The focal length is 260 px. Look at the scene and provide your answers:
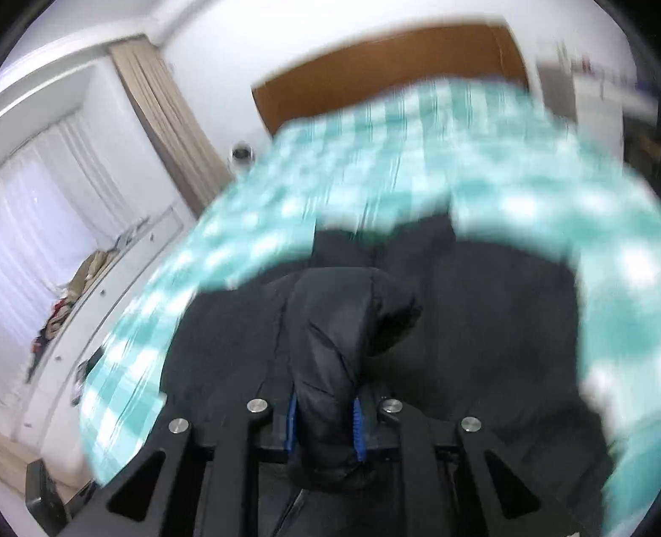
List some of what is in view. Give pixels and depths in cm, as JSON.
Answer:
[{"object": "sleeve", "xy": [341, 341], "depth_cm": 9.5}]

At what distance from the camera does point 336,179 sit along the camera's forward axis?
0.762m

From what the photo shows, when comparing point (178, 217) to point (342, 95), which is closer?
point (342, 95)

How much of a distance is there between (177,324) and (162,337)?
0.182ft

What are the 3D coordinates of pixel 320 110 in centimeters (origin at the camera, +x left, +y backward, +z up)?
(6.4, -156.7, 109.1)

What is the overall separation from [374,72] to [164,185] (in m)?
1.905

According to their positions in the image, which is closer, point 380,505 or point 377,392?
point 377,392

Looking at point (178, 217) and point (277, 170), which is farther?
point (178, 217)

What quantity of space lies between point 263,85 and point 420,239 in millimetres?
1905

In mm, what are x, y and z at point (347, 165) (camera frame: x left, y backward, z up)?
(-59, -853, 355)

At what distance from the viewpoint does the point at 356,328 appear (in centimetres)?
9.7

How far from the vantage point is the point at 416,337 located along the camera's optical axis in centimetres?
23.8

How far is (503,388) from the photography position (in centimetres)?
16.1

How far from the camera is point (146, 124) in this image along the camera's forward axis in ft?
5.063

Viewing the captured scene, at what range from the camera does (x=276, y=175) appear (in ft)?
3.520

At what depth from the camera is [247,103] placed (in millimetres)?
1763

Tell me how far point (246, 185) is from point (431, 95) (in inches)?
40.60

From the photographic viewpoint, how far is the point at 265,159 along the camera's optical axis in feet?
4.602
